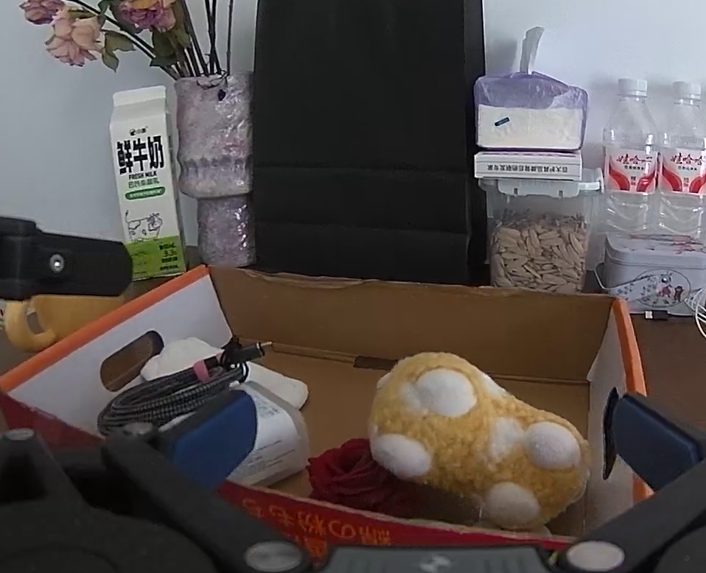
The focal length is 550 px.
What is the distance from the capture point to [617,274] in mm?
471

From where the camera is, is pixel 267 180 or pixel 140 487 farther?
pixel 267 180

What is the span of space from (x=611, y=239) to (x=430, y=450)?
14.97 inches

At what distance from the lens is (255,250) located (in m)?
0.69

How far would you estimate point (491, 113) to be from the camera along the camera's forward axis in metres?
0.47

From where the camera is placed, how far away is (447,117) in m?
0.51

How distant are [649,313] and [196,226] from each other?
577 millimetres

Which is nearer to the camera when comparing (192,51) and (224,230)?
(192,51)

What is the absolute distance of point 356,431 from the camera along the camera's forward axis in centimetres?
34.0

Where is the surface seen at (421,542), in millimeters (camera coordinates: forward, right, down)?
(169, 20, 86)

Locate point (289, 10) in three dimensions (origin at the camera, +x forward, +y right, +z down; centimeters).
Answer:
(55.6, -8.0, -30.5)

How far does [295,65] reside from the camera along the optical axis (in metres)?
0.57

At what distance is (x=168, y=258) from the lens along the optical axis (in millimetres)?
663

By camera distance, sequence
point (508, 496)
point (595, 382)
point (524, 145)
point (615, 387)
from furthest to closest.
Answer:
point (524, 145) > point (595, 382) > point (615, 387) > point (508, 496)

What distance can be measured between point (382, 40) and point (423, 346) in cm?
31.9

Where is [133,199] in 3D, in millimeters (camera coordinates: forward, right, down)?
(630, -272, -102)

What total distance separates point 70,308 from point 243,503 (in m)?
0.35

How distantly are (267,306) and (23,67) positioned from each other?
0.89 m

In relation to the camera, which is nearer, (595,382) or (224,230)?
(595,382)

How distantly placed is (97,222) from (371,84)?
62.4 centimetres

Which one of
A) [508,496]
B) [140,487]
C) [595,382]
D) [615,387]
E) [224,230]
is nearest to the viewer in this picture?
[140,487]

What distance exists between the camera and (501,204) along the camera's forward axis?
0.51 metres

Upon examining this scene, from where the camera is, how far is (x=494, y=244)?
1.746ft
